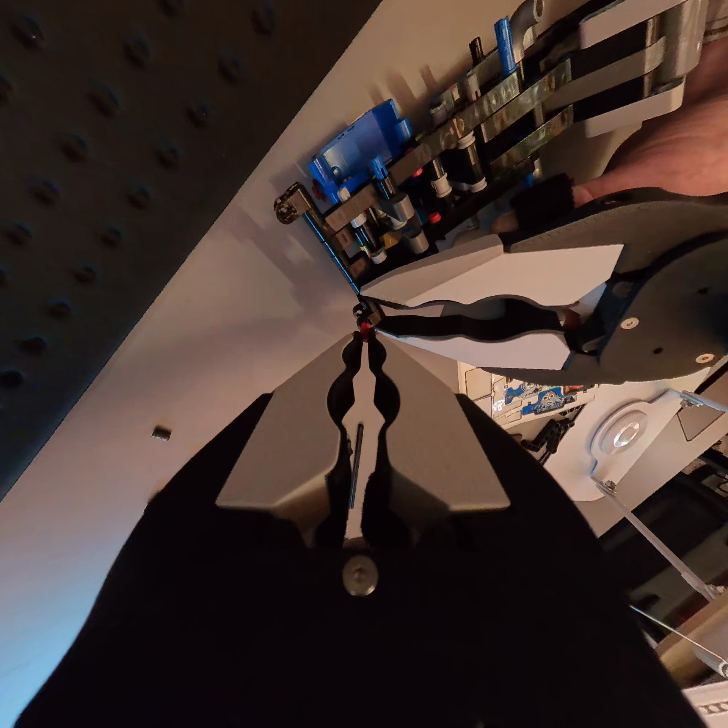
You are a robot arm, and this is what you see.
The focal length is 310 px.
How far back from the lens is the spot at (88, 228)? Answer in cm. 13.1 centimetres
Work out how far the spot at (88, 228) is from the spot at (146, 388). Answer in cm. 9.4 centimetres
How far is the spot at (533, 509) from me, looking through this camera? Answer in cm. 6.3 centimetres
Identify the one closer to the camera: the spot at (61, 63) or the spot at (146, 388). the spot at (61, 63)
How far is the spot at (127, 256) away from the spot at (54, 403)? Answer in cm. 9.2 centimetres
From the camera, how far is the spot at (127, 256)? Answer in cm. 14.0 centimetres
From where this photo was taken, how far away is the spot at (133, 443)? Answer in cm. 20.0 centimetres
